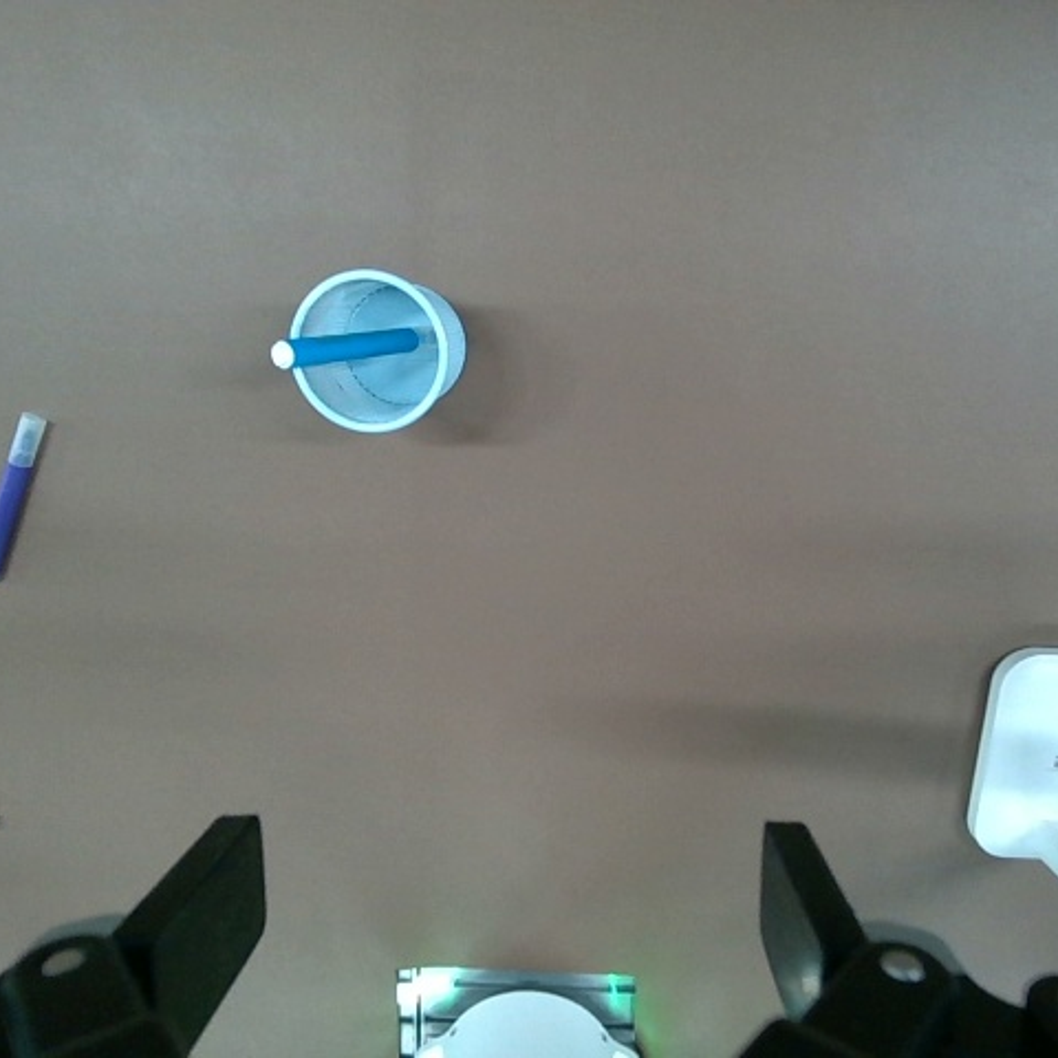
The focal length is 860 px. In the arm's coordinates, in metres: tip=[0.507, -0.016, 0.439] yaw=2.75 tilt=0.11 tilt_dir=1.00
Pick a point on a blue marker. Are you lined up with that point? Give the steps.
Blue marker: pixel (353, 347)
Where the gripper would land: (569, 475)
Offset right in the image ≈ -0.122 m
Offset up in the image ≈ 0.089 m
Image right, in the arm's axes = (cos(yaw), sin(yaw)) = (cos(2.75), sin(2.75)) = (-0.924, 0.382)
Image up, in the arm's axes = (-sin(yaw), cos(yaw)) = (-0.382, -0.924)
Move = offset right * image right + offset up * image up = -0.122 * (-0.924, 0.382) + 0.089 * (-0.382, -0.924) = (0.079, -0.129) m
Goal = tip + move = (0.507, -0.016) + (0.079, -0.129) = (0.586, -0.145) m
Distance to move = sqrt(0.079^2 + (-0.129)^2) = 0.151 m
Lined up (within 0.02 m)? 0.151 >= 0.02, so no
